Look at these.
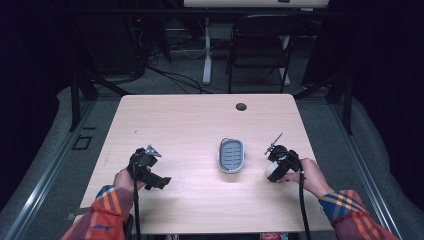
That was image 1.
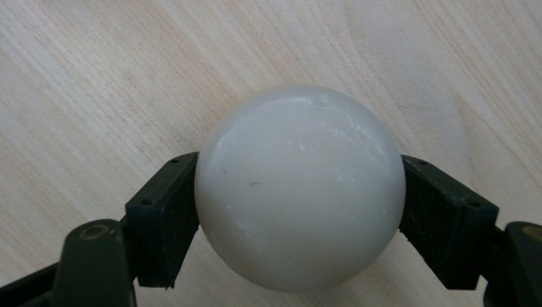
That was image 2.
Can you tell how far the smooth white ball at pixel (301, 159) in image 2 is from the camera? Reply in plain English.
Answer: It's roughly 7.4 cm from the lens.
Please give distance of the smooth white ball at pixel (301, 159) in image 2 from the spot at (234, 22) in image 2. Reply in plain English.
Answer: It comes to 6.7 cm.
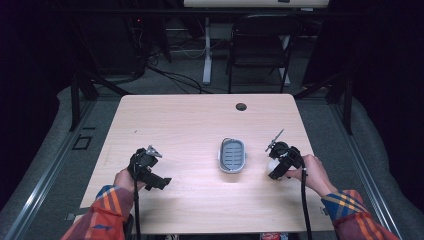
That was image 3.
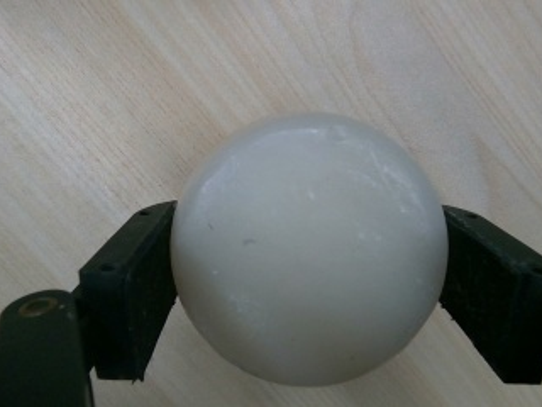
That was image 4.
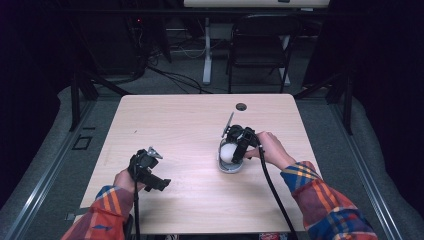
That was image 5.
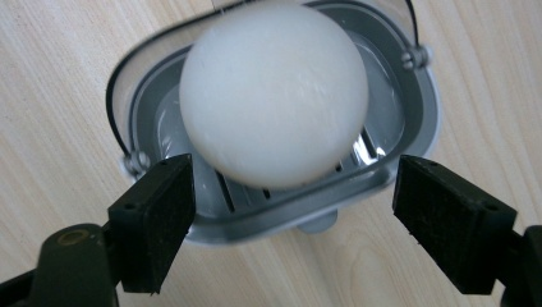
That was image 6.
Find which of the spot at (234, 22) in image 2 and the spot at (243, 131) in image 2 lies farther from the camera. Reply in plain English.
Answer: The spot at (234, 22) in image 2, it's more distant.
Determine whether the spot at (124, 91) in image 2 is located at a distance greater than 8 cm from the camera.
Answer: yep
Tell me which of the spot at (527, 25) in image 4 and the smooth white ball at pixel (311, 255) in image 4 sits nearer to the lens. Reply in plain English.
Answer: I'd say the smooth white ball at pixel (311, 255) in image 4.
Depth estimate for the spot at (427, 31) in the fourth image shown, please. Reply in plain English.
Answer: 12.9 cm or so.
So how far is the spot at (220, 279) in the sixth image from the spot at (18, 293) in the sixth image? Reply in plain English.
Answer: I'd say 12.5 cm.
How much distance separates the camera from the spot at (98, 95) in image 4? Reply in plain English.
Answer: Estimated at 12.7 cm.
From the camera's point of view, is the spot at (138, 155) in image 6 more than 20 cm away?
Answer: nope
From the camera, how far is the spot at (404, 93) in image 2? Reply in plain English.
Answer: It's roughly 11.3 cm from the lens.
